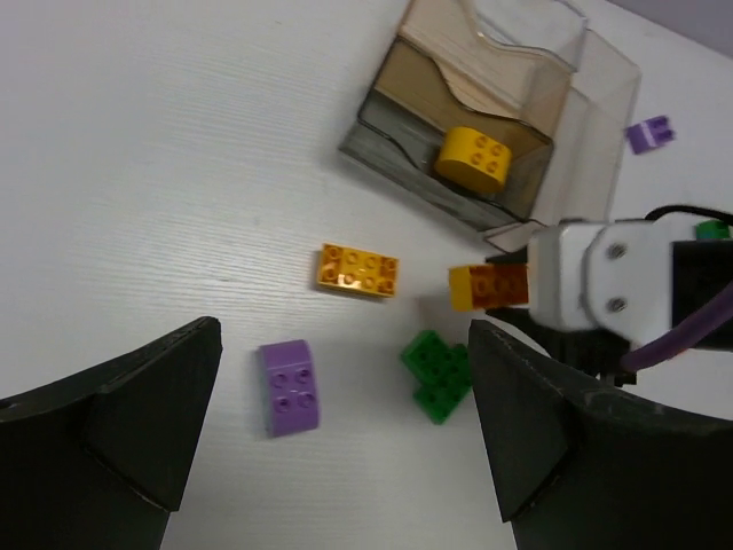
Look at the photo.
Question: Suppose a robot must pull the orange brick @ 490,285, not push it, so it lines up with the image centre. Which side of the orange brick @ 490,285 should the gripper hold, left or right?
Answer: Left

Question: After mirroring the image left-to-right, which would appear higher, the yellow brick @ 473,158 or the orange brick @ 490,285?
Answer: The yellow brick

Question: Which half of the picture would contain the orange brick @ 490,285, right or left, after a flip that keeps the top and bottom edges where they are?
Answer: Left

